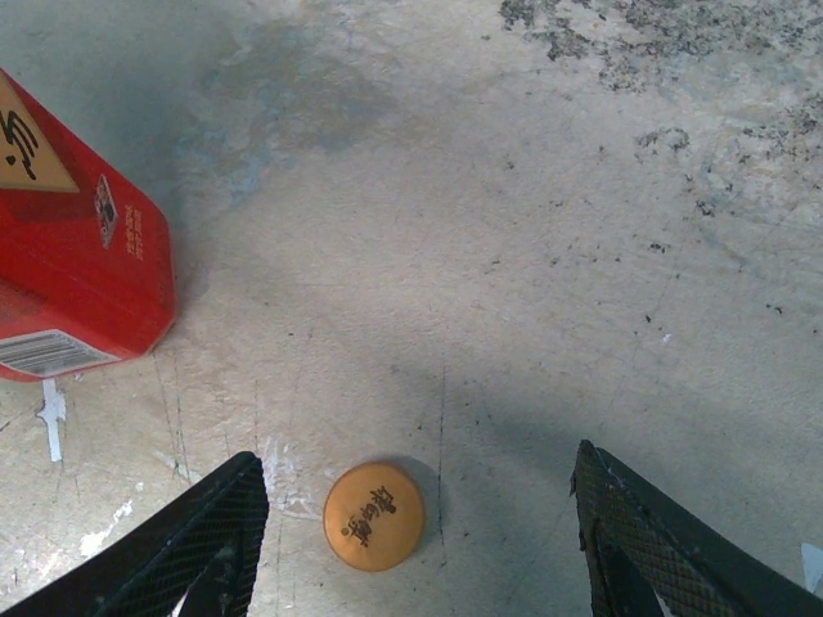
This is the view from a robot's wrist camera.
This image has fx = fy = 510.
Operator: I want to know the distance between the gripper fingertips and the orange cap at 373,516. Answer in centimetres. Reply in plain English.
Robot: The fingertips are 5.6 cm from the orange cap at 373,516.
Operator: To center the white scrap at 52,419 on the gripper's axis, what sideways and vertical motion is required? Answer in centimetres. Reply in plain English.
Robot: Aligning the claw with the white scrap at 52,419 in the end effector's frame takes 12.1 cm left and 3.6 cm down.
